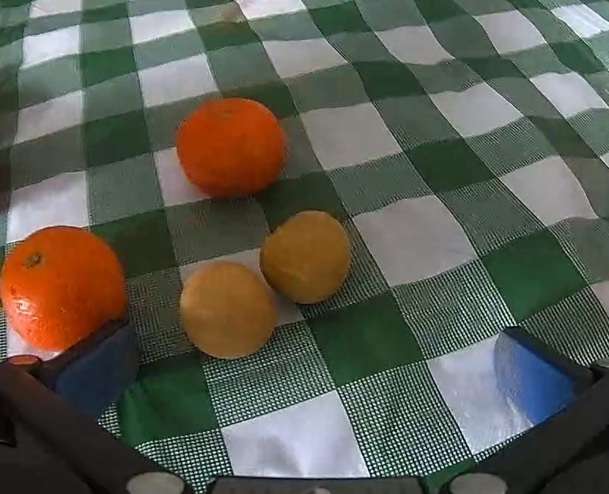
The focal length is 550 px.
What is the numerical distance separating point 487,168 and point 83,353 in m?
0.15

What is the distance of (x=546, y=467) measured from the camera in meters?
0.06

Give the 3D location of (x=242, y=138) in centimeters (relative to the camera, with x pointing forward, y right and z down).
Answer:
(17.0, -2.0, -3.4)

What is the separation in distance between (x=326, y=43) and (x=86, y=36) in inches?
4.85

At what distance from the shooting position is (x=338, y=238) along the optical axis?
15.3cm

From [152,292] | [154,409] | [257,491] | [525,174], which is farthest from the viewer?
[525,174]

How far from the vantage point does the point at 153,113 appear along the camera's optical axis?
0.691 ft

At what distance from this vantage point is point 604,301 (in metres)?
0.15

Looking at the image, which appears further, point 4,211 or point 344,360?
point 4,211

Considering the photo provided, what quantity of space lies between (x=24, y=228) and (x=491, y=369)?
0.513 ft

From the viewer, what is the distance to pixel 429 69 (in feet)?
0.77

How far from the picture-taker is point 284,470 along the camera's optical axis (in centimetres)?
12.4

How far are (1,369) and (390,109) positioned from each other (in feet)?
0.57

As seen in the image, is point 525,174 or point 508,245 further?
point 525,174

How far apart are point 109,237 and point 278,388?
0.252 feet

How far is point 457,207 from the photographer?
0.589ft

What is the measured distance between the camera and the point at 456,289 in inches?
6.25

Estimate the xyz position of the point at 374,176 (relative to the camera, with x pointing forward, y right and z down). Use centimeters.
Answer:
(19.1, 2.4, -2.5)

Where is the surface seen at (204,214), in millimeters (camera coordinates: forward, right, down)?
(180, -33, -10)

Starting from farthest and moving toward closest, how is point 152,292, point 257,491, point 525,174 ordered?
point 525,174 → point 152,292 → point 257,491

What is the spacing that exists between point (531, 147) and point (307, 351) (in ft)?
0.40

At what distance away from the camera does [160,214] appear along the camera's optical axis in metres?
0.18
